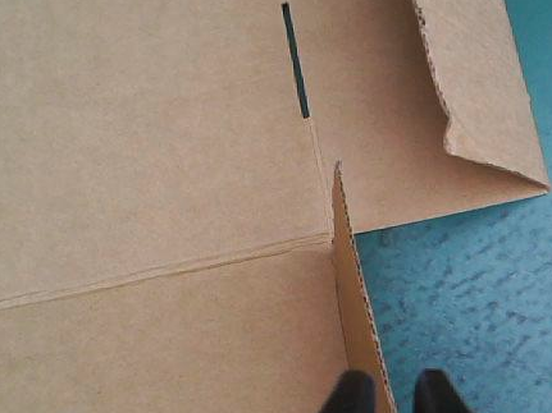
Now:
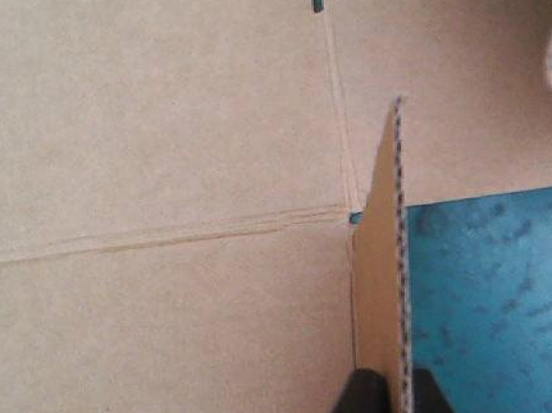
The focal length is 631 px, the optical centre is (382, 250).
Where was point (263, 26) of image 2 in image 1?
[270, 127]
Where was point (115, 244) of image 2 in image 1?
[181, 270]
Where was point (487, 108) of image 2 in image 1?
[413, 168]
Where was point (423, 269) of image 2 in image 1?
[384, 267]
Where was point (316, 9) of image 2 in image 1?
[305, 116]
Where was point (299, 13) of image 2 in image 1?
[293, 119]
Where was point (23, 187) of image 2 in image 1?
[112, 238]
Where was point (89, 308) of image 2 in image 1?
[165, 314]
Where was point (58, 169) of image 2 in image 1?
[137, 225]
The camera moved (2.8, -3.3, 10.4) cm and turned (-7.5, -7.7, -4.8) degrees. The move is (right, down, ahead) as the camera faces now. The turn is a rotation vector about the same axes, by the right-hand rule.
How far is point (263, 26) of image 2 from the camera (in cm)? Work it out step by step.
Same point in image 1: (270, 127)
Lens distortion: small
With the camera's turn undone = (270, 127) rotated by (7.5, 7.7, 4.8) degrees = (368, 35)
Parallax in x = 368 − 263 = 105 px
Pixels from centre = 368 − 382 = -14 px
Depth = (focal length × move right − pixels from centre × move ahead) / parallax = (631 × 2.8 − (-14) × 10.4) / 105 = (1766.8 − (-145.6)) / 105 = 1912.4 / 105 = 18.2 cm
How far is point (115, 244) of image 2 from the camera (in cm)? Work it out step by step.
Same point in image 1: (181, 270)
Lens distortion: small
With the camera's turn undone = (181, 270) rotated by (7.5, 7.7, 4.8) degrees = (273, 175)
Parallax in x = 273 − 115 = 158 px
Pixels from centre = 273 − 382 = -109 px
Depth = (focal length × move right − pixels from centre × move ahead) / parallax = (631 × 2.8 − (-109) × 10.4) / 158 = (1766.8 − (-1133.6)) / 158 = 2900.4 / 158 = 18.4 cm
